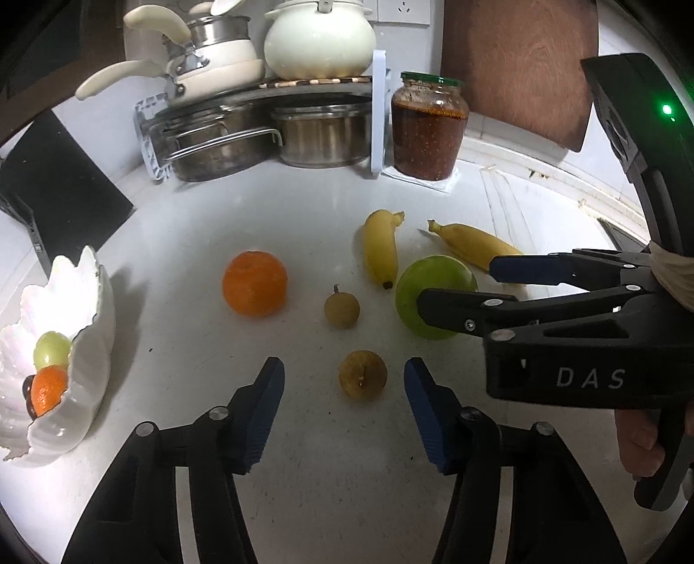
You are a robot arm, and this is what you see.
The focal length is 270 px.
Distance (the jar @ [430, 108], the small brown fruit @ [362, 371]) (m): 0.295
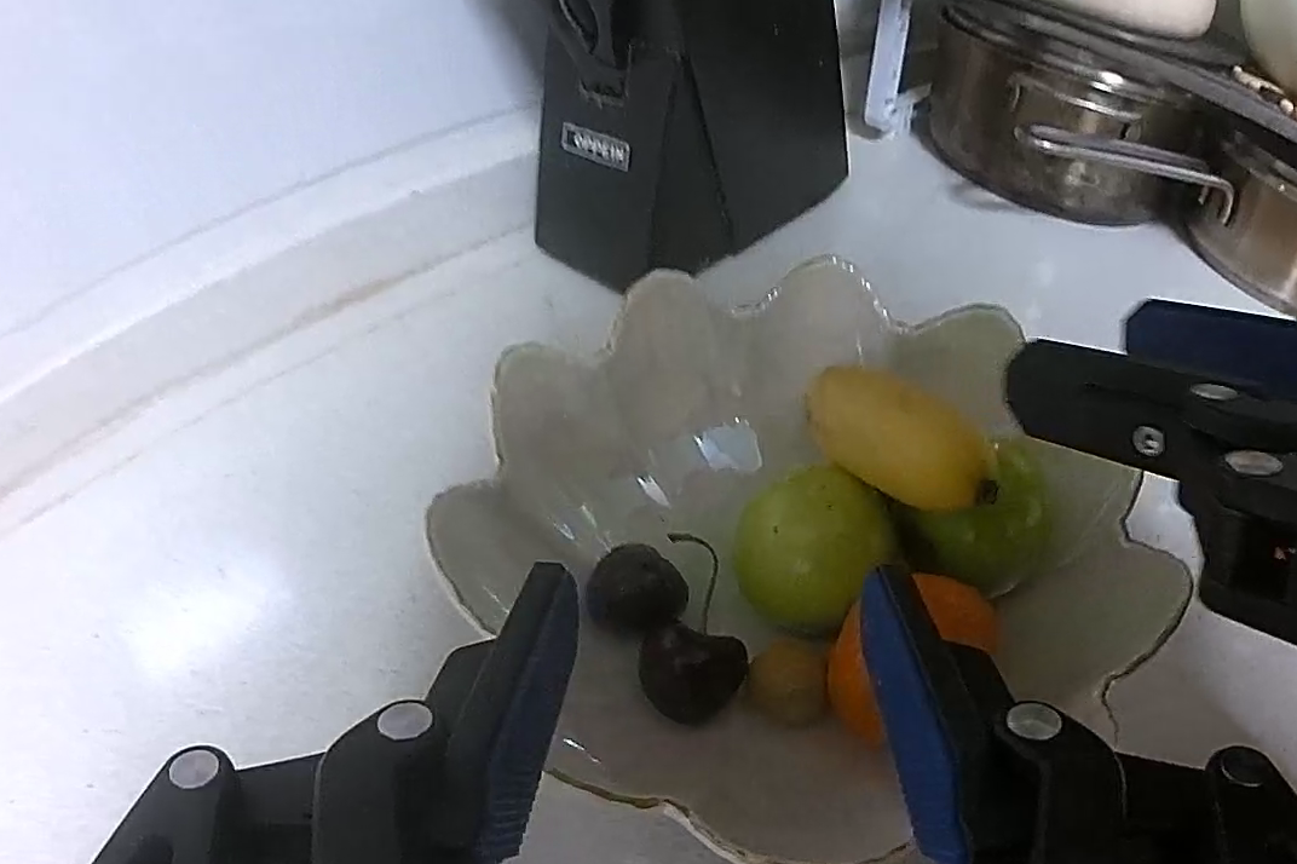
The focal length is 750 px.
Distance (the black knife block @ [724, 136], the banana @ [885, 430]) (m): 0.184
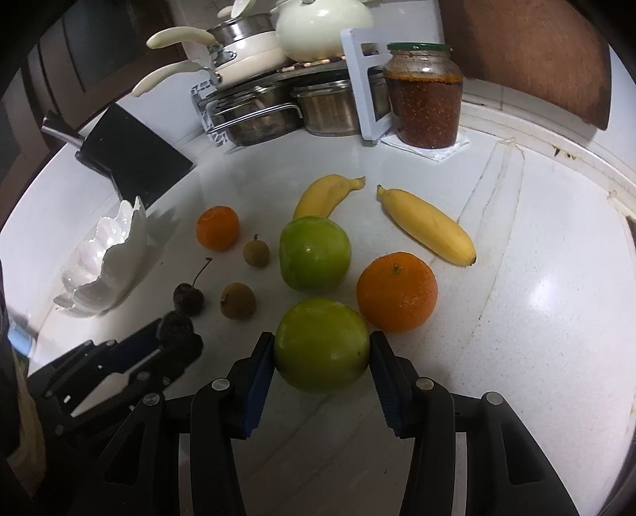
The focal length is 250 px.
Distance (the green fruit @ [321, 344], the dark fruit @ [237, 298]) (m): 0.088
